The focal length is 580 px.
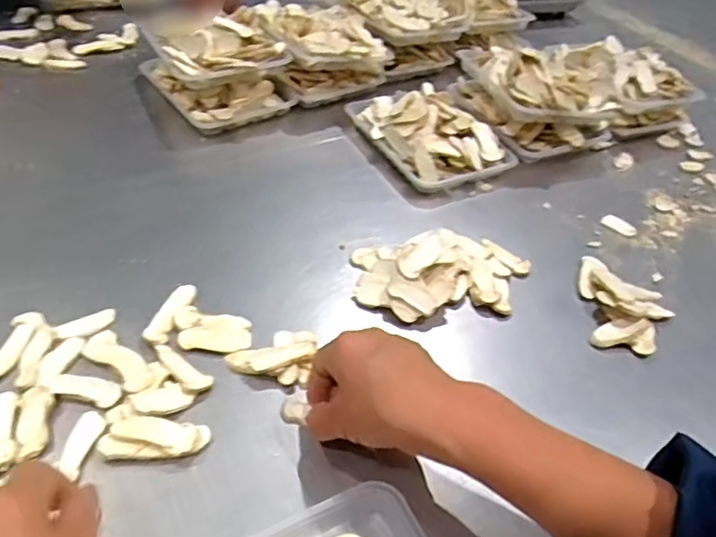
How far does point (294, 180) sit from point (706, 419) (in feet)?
1.401

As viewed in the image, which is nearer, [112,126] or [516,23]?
[112,126]

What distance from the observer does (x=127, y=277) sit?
1.687 feet

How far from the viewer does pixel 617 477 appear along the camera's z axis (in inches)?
11.76

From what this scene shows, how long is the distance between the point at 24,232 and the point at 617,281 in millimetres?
541

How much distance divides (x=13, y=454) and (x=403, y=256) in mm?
315

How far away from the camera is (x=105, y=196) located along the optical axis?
57.6 centimetres

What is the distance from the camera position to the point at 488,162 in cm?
62.9

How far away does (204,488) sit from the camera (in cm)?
36.7

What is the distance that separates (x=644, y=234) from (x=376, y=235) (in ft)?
0.910

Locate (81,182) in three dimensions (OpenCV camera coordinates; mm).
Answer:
(-279, -86, 581)

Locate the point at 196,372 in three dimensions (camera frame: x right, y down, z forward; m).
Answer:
(-0.118, 0.076, 0.420)

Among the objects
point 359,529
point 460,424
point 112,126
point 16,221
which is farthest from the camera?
point 112,126

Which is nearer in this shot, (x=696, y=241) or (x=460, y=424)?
(x=460, y=424)

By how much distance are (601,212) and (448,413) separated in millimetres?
378

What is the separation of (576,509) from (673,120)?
60.8cm

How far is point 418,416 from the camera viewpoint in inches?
12.47

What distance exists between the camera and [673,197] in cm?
63.4

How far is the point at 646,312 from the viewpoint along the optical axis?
49.1cm

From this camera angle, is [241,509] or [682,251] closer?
[241,509]

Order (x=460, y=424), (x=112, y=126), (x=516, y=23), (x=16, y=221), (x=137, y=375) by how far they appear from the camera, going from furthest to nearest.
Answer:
(x=516, y=23) → (x=112, y=126) → (x=16, y=221) → (x=137, y=375) → (x=460, y=424)

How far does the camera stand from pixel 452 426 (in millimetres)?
313

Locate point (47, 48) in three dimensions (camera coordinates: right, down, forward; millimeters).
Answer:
(-408, -289, 757)
